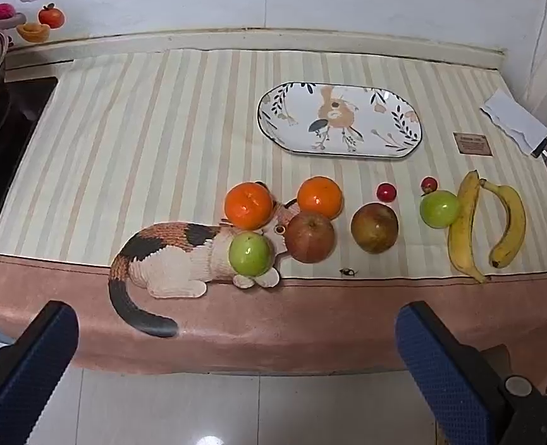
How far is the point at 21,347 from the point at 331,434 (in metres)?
1.228

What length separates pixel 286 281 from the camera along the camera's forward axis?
50.8 cm

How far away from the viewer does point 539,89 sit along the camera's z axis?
25.80 inches

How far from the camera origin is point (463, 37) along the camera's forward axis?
27.57 inches

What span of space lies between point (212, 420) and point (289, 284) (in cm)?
82.8

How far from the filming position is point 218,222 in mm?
546

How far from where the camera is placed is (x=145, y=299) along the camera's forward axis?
486mm

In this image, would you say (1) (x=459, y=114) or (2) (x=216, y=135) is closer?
(2) (x=216, y=135)

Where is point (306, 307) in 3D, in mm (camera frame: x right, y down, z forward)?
(43, 110, 491)

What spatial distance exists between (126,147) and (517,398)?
2.079 feet

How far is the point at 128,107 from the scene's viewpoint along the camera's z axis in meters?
0.647

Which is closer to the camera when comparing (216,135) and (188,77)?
(216,135)

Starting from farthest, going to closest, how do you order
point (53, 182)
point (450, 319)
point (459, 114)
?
point (459, 114) → point (53, 182) → point (450, 319)

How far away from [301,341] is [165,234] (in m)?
0.238

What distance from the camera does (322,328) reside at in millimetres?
479

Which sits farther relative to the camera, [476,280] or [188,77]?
[188,77]

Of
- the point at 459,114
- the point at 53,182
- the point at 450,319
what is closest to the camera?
the point at 450,319

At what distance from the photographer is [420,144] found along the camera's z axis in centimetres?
63.1

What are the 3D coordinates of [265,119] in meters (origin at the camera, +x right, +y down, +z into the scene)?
(-0.011, -0.165, 0.613)

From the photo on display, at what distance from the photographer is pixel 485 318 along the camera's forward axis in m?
0.487

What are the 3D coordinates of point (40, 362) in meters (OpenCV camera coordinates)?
(-0.061, 0.039, 0.086)

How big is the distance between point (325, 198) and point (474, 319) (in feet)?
0.911
